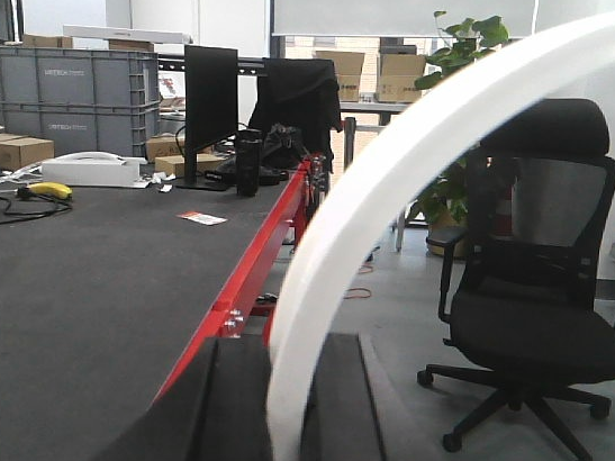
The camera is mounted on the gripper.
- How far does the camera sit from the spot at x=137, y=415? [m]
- Roughly 0.66 m.
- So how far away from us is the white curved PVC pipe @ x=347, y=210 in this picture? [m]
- Roughly 0.09 m.
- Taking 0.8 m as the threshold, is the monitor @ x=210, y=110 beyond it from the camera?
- Yes.
